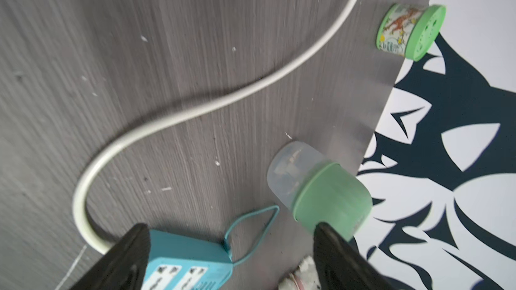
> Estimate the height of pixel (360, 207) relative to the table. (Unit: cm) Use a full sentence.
Pixel (360, 207) is 10.8 cm above the table.
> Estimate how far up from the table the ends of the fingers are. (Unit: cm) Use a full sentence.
The fingertips are 9.9 cm off the table.
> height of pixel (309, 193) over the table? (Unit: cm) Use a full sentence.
Measured up from the table, pixel (309, 193) is at 6.5 cm.
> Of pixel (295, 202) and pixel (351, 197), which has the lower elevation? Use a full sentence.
The one that's lower is pixel (295, 202).
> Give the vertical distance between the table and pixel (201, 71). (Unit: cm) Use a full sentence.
Measured up from the table, pixel (201, 71) is at 0.0 cm.
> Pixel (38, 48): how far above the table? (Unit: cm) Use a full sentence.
Measured up from the table, pixel (38, 48) is at 0.0 cm.
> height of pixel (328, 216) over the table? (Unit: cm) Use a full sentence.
Pixel (328, 216) is 9.2 cm above the table.
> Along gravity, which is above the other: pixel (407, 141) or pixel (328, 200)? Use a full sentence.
The one that's higher is pixel (328, 200).
